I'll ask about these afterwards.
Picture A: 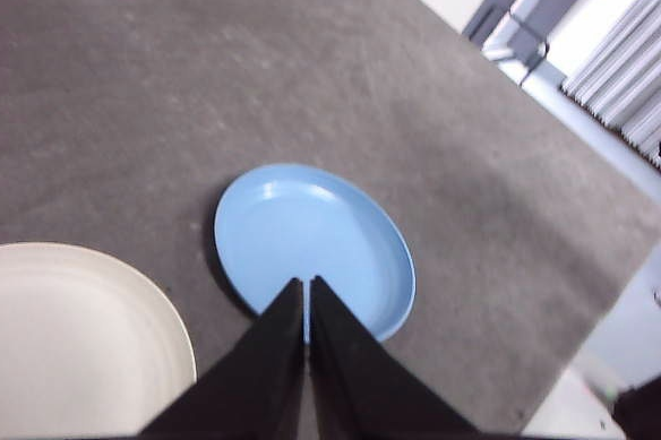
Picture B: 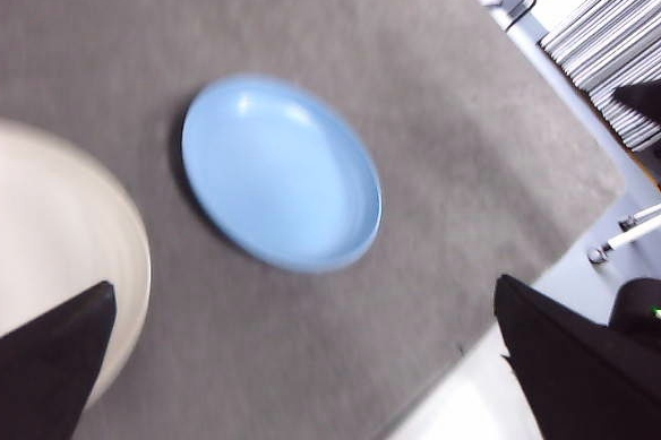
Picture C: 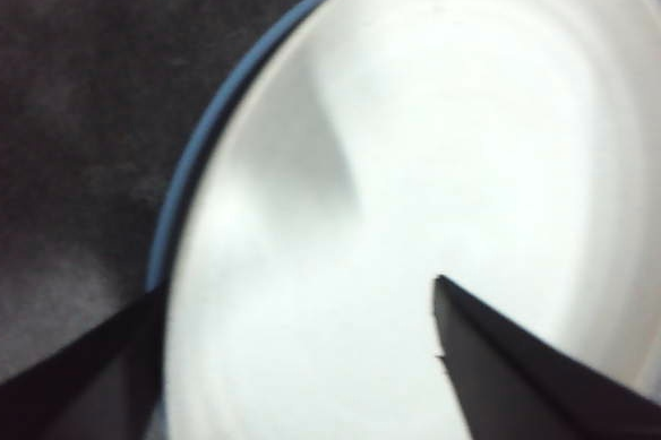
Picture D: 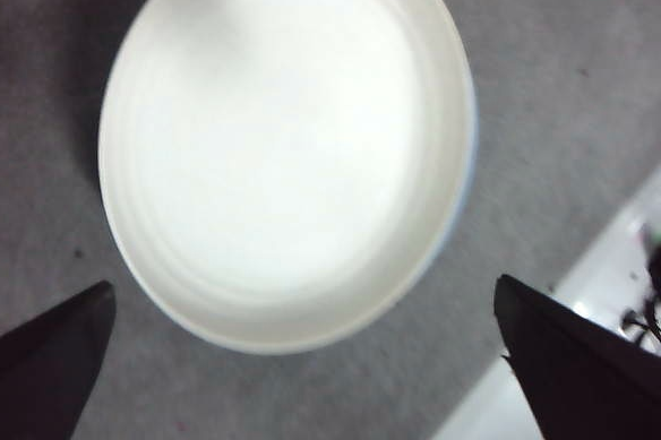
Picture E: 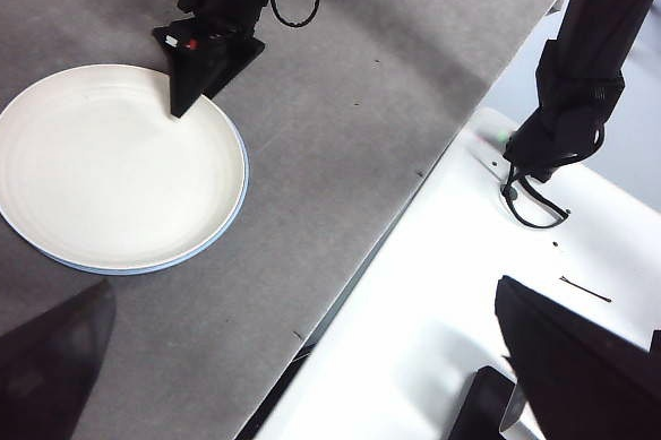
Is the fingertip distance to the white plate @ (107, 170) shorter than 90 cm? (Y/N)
Y

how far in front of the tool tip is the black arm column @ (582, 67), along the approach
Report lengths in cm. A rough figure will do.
about 37 cm

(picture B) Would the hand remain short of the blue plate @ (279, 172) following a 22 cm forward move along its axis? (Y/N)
Y

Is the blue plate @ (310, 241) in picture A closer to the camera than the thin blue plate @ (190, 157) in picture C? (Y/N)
N

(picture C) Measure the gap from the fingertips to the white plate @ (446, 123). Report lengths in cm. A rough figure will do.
about 9 cm

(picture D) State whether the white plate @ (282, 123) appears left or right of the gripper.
left

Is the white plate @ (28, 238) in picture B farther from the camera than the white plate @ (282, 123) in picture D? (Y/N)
Y

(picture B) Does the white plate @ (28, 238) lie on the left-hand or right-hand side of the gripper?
left

